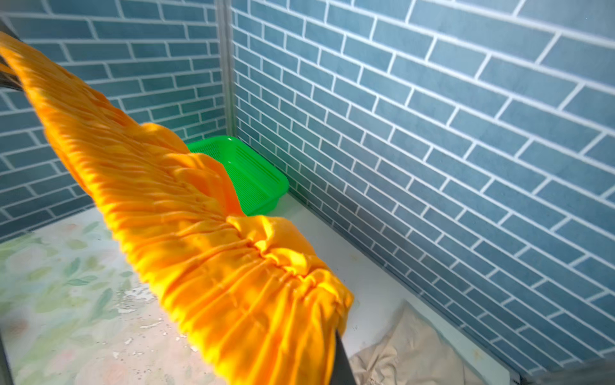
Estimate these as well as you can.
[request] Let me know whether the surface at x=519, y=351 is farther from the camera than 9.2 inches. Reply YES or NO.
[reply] YES
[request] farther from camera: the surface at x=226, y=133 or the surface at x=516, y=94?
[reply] That would be the surface at x=226, y=133.
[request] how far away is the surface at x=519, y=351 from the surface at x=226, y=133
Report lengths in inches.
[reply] approx 45.2 inches
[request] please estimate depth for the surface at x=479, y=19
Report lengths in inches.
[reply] That's 13.6 inches.
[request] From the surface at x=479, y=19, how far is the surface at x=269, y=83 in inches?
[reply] Estimated: 21.4 inches.
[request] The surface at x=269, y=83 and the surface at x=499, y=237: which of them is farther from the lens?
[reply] My answer is the surface at x=269, y=83.
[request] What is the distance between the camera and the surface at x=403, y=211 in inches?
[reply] That's 23.0 inches.
